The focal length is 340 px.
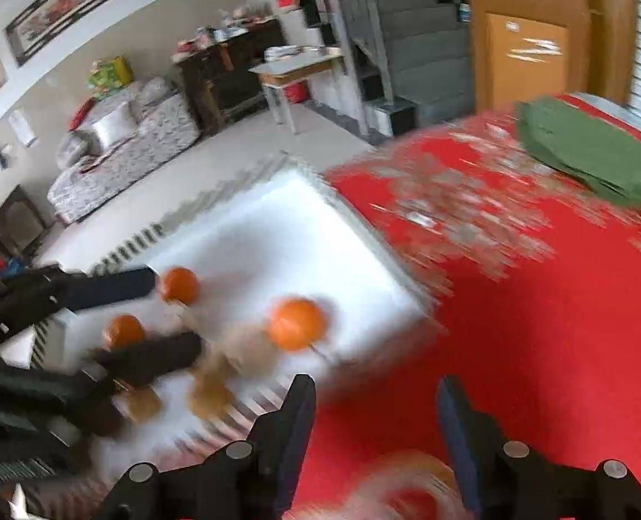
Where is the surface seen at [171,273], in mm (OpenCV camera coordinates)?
(-118, 8, 252)

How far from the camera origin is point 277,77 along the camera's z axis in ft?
6.65

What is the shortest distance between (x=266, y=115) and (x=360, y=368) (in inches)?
122.75

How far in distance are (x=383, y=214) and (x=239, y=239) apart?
0.416ft

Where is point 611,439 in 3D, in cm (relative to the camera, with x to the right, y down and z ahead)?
(14.4, 8.8, 10.6)

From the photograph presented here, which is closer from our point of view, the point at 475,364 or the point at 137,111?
the point at 475,364

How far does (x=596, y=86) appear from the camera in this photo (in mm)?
597

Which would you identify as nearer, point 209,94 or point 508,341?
point 508,341

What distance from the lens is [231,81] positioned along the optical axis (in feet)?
9.18

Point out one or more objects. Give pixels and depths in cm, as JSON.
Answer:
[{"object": "patterned sofa", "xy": [124, 149], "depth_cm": 265.8}]

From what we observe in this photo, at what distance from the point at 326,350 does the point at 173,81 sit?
3.94 m

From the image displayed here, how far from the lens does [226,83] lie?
9.182 feet

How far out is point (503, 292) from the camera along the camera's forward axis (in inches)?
7.42

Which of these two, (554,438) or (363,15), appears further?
(363,15)

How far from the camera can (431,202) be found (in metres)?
0.27

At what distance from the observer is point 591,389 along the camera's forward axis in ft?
0.42

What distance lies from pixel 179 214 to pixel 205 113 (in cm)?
313.5

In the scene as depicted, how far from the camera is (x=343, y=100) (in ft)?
7.41
